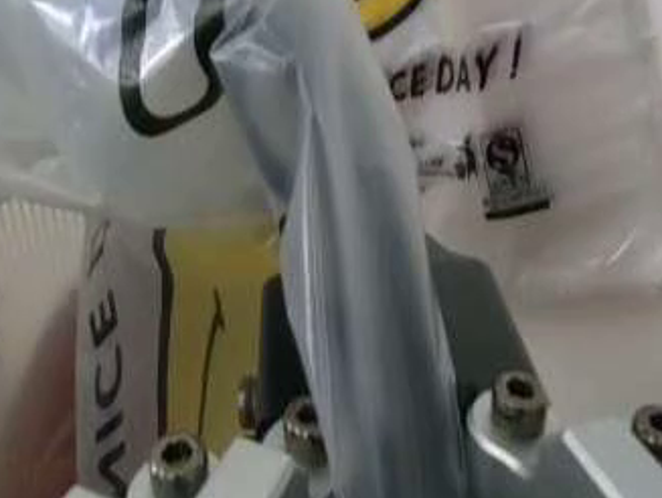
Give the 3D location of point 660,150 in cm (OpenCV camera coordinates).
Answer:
(17.2, -3.8, 35.3)

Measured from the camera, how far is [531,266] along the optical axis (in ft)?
1.323

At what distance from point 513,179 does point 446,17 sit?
7.9 centimetres

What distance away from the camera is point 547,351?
1.433 ft

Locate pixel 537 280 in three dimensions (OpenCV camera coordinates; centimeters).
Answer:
(12.4, 1.4, 40.6)

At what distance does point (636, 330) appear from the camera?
399 mm

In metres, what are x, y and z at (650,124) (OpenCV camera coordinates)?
(0.165, -0.048, 0.350)

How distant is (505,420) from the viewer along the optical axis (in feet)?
0.312

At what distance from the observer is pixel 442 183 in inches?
16.28

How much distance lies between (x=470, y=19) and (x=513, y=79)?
0.034 metres

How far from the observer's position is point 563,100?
358mm

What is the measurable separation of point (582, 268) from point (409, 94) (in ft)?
0.415

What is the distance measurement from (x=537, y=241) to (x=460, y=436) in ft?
1.028

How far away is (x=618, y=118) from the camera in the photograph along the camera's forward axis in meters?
0.353

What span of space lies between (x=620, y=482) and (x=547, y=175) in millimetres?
315

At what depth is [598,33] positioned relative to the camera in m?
0.342

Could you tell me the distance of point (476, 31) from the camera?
0.364 m
